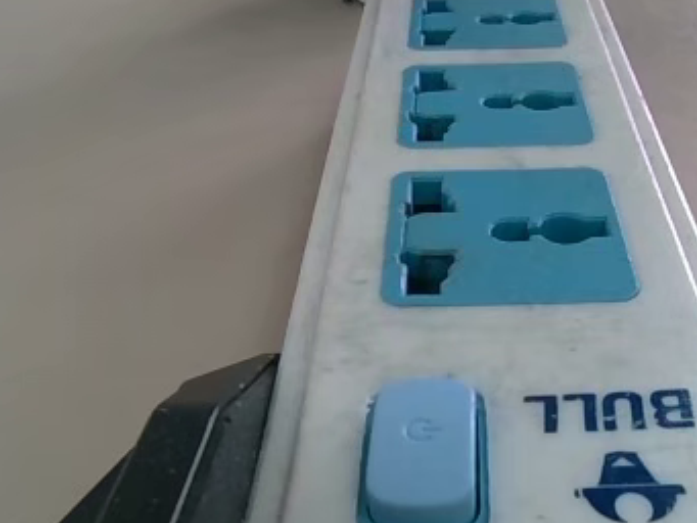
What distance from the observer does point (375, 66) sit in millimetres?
166

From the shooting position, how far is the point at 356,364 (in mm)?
92

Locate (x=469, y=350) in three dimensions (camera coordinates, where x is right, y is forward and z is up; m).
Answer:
(0.014, 0.092, -0.010)

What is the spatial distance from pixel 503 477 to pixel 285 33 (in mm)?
199

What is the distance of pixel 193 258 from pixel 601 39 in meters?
0.096

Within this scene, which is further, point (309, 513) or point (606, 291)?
point (606, 291)

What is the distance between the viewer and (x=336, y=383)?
0.090m

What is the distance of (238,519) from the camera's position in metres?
0.076

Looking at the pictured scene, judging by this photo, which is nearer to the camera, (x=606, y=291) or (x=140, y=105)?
(x=606, y=291)

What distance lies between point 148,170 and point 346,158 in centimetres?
7.2

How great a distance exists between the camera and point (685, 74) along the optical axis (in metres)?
0.215

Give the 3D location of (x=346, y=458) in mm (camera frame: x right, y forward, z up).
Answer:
(0, 80, -20)

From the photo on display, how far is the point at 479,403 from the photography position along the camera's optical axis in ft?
0.271

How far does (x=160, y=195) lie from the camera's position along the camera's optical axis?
0.183 metres

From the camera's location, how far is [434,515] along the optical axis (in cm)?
7.1

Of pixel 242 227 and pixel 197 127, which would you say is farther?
pixel 197 127

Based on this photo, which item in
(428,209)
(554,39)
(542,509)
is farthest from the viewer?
(554,39)

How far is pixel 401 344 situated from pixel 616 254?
3.3 centimetres

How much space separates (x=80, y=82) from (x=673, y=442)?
20.1 centimetres

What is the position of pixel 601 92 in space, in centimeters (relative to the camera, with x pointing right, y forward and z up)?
(4.7, 14.8, 3.1)

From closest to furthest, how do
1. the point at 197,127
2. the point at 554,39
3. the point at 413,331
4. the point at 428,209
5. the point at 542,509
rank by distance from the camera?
the point at 542,509 < the point at 413,331 < the point at 428,209 < the point at 554,39 < the point at 197,127

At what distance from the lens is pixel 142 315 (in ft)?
0.493

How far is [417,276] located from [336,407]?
0.030 meters
